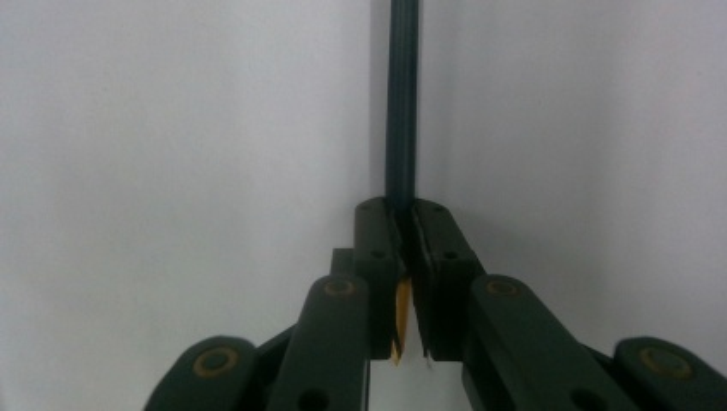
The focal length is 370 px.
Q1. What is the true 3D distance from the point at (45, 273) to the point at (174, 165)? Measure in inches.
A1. 2.2 inches

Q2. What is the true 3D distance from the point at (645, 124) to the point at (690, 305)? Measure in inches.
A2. 2.3 inches

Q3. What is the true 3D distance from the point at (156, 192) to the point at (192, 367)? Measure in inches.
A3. 2.9 inches

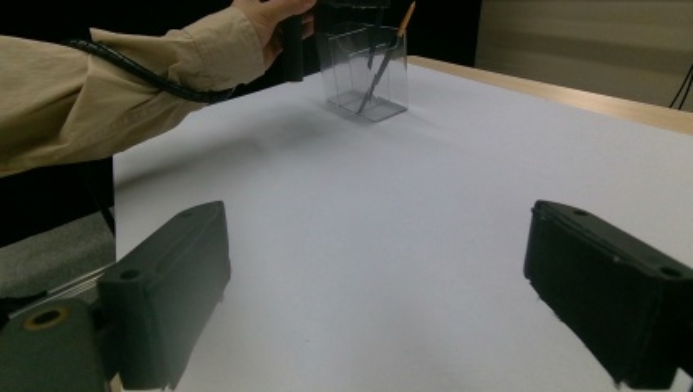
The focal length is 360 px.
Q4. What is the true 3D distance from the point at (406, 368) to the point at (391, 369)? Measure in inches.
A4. 0.3 inches

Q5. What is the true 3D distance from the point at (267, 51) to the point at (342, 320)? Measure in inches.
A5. 12.5 inches

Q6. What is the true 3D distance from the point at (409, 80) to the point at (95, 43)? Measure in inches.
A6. 16.2 inches

